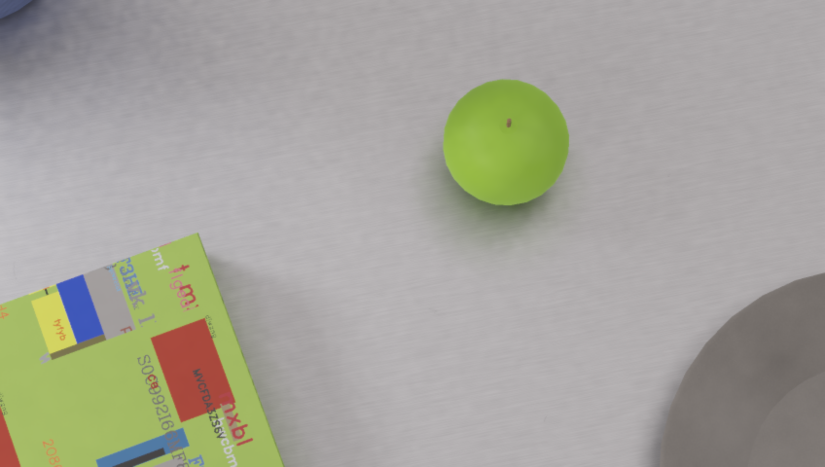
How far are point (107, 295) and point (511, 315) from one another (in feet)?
0.769

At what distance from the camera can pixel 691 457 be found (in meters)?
1.369

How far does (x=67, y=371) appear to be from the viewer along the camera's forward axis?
1.347 m

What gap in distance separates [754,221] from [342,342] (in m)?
0.252

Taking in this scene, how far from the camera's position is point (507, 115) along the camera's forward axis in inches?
53.81

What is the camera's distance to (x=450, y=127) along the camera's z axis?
4.537 ft

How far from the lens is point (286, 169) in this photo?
142.8 cm

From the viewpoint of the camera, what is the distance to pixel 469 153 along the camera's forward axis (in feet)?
4.495

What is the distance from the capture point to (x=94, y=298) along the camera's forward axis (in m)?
1.357

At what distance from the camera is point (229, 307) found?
1.407 metres

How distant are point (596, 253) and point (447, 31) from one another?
162 millimetres

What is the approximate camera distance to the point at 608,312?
140.8 centimetres

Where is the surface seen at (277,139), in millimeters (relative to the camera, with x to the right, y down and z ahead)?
(-80, -56, 1433)

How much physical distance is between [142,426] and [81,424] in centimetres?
3.4

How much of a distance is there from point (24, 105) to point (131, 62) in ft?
0.224

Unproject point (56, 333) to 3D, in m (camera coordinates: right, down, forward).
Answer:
(-0.199, 0.056, 1.352)

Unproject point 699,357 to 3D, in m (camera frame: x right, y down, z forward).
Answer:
(0.163, 0.071, 1.376)

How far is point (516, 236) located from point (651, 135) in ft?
0.334
